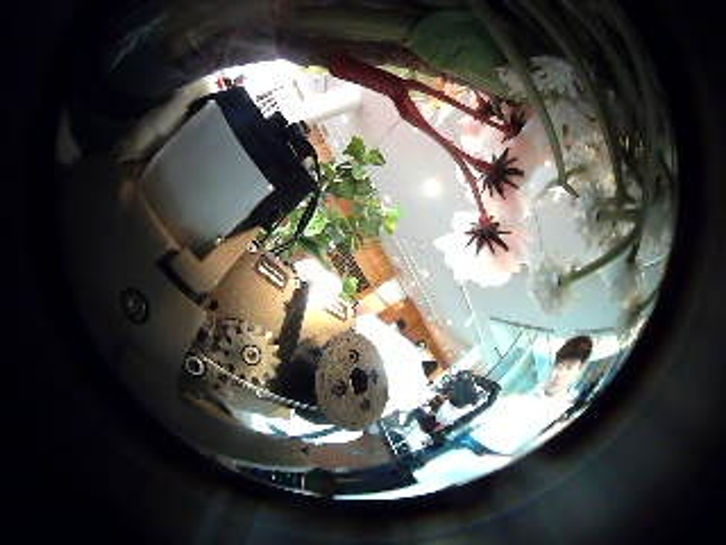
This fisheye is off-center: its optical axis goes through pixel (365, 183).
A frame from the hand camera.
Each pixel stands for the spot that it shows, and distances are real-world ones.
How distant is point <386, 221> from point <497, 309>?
Approximately 2.65 metres.
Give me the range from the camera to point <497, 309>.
Approximately 2.03 metres.
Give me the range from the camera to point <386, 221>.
Approximately 2.18 metres.
